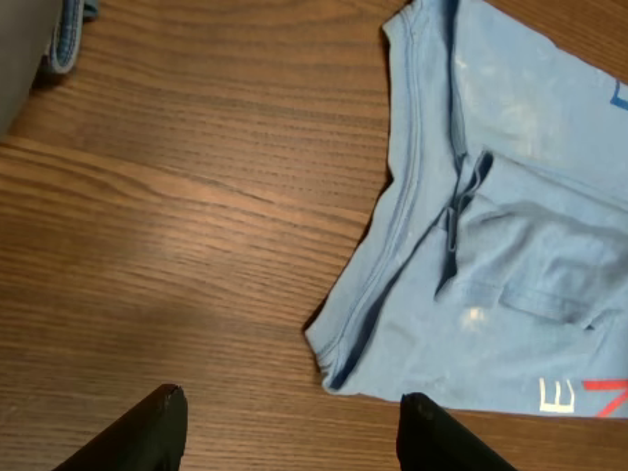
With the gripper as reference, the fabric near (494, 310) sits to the right.
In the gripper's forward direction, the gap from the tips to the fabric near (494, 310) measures 7 in.
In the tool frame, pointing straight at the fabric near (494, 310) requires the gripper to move down.
